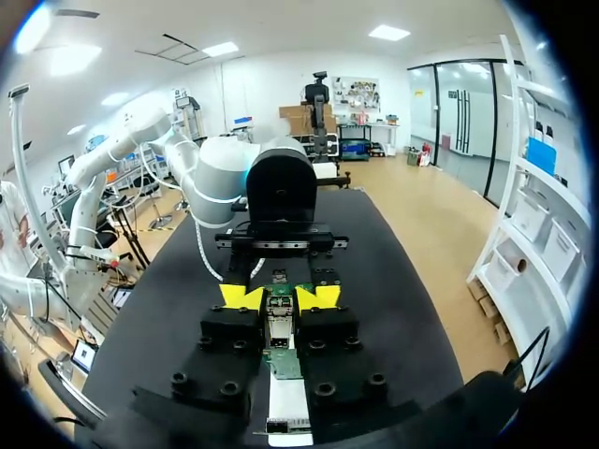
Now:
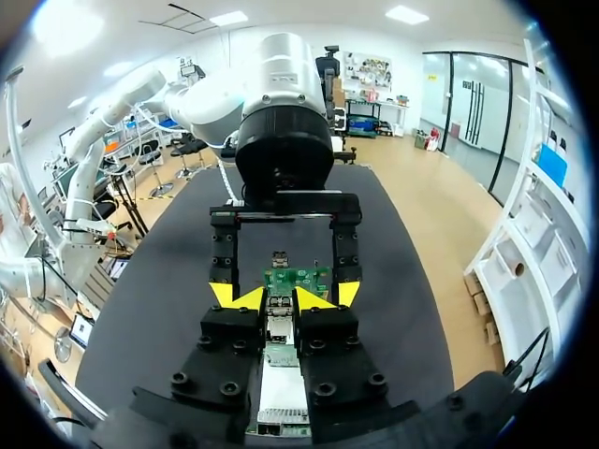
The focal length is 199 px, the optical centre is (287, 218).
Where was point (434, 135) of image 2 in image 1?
[426, 150]
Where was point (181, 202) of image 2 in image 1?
[181, 233]
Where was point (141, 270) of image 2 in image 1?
[145, 295]
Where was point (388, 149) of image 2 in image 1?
[382, 169]
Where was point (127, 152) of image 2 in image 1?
[126, 184]
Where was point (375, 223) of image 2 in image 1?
[370, 240]
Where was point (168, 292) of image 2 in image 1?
[172, 315]
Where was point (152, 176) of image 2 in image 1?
[151, 208]
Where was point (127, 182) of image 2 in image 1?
[127, 213]
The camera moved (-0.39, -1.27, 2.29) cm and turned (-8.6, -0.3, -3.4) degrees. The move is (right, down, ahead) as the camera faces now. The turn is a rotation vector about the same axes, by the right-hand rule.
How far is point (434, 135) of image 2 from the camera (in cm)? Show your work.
Same point in image 1: (426, 150)
Lens distortion: too large to triangulate
Estimated depth ≈ 285.6 cm
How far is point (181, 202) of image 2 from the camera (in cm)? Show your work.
Same point in image 1: (181, 233)
Lens distortion: too large to triangulate
Estimated depth ≈ 56.8 cm
